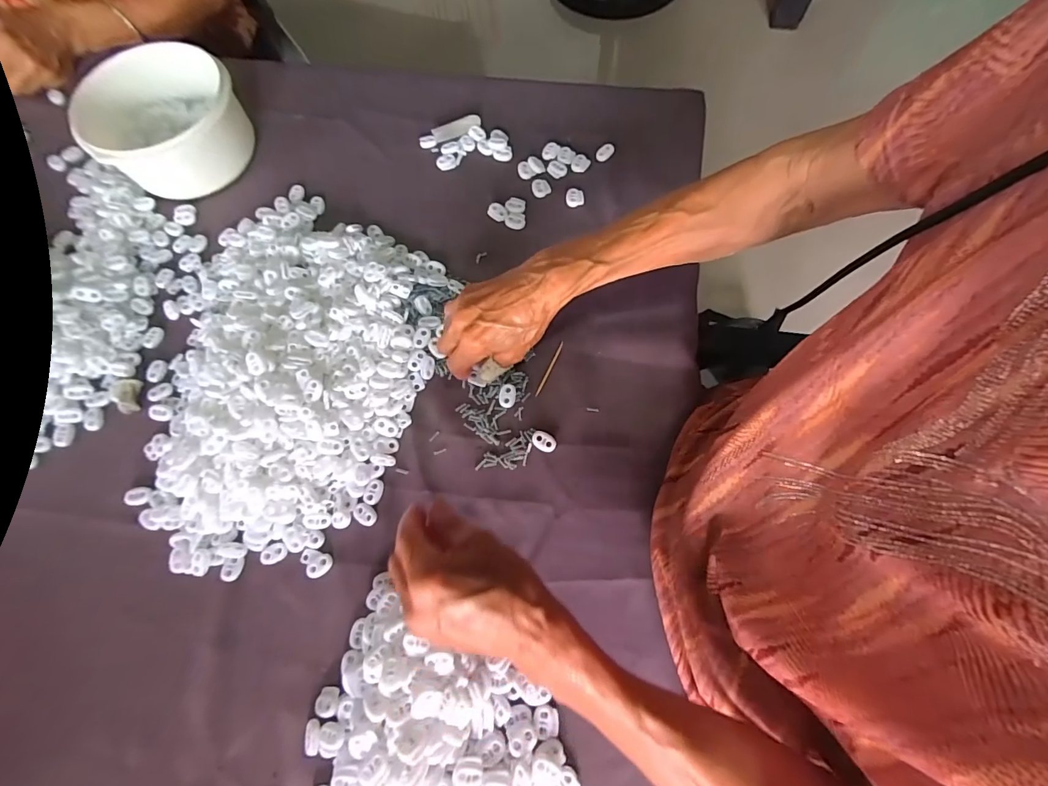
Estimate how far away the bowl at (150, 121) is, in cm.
49.6
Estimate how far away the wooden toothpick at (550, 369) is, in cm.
43.2
